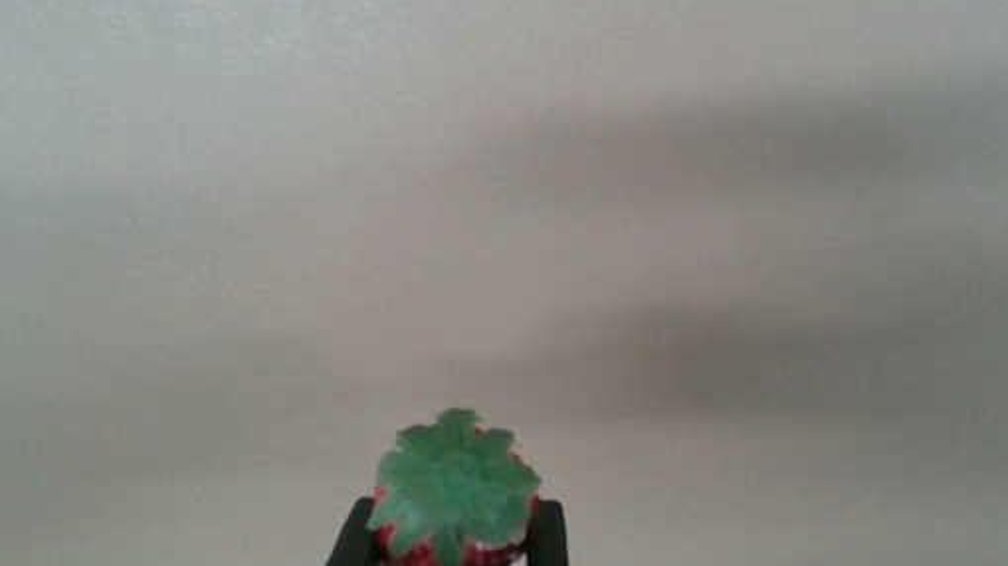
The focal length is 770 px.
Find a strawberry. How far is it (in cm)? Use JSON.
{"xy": [456, 497], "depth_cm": 13.6}
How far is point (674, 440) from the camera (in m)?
0.29
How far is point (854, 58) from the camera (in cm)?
24.3
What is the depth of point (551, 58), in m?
0.25
